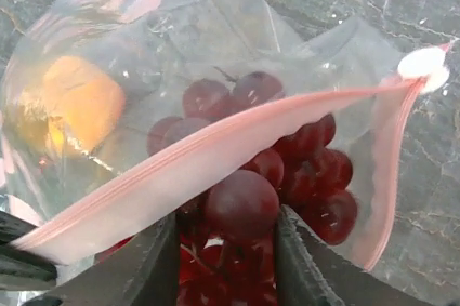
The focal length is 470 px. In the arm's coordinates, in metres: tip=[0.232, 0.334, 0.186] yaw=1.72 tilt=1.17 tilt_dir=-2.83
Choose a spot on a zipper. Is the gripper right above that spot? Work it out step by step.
Zipper: pixel (209, 155)
Where the gripper would land: (226, 214)
Offset right in the picture ≈ 0.007 m (as if seen from straight overhead; perspective puts the point's pixel left of the landing spot)
Offset up in the picture ≈ 0.011 m
Picture right, in the arm's axes = (cos(yaw), sin(yaw)) = (cos(1.72), sin(1.72)) = (-0.149, 0.989)
Picture up, in the arm's axes = (-sin(yaw), cos(yaw)) = (-0.989, -0.149)
Move = offset right × picture right + offset up × picture up = 0.007 × (-0.149, 0.989) + 0.011 × (-0.989, -0.149) = (-0.012, 0.005) m
Goal = tip + move = (0.232, 0.334) + (-0.012, 0.005) = (0.220, 0.339) m
Distance to move = √((-0.012)² + 0.005²) = 0.013 m
Lined up (within 0.02 m)? 0.013 < 0.02, so yes
